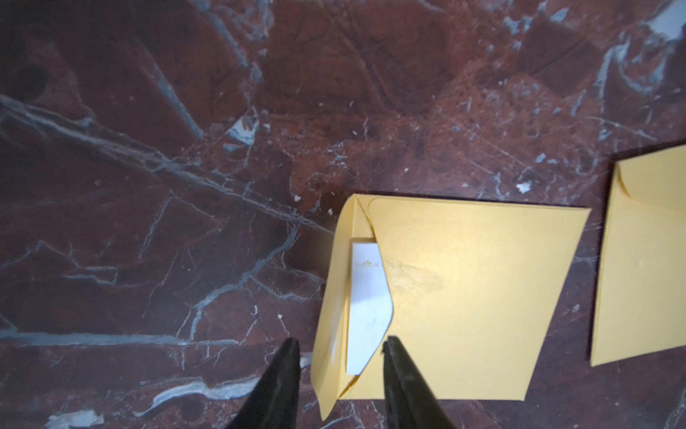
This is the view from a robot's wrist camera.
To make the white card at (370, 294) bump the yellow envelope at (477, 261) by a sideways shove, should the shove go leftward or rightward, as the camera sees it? Rightward
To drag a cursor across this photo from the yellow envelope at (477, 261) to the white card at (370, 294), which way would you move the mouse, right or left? Left
